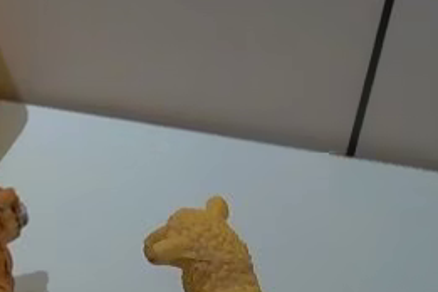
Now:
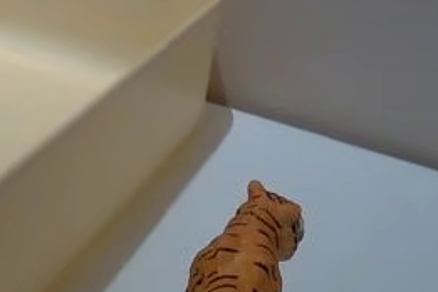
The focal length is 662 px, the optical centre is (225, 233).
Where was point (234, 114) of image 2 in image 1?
[28, 110]
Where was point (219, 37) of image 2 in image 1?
out of view
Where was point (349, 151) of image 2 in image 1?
[154, 133]
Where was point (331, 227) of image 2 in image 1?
[141, 211]
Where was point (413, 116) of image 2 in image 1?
[213, 88]
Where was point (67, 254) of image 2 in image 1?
out of view
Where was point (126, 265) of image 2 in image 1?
out of view
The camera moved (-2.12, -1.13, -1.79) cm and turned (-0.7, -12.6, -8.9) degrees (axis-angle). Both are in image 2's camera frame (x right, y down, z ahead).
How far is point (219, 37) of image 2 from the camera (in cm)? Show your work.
Match in image 1: out of view, so can't triangulate
Depth ≈ 38.0 cm
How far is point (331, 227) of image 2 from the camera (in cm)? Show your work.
Match in image 1: (141, 211)
Lens distortion: small
Without the rotation = (141, 211) rotated by (0.7, 12.6, 8.9) degrees = (292, 202)
Parallax in x = 292 - 331 = -39 px
Pixels from centre = 292 - 225 = 67 px
Depth = (focal length · move right - pixels from centre · move ahead) / parallax = (662 · (-2.12) - 67 · (-1.79)) / (-39) = (-1403.44 - (-119.93)) / (-39) = -1283.51 / (-39) = 32.9 cm
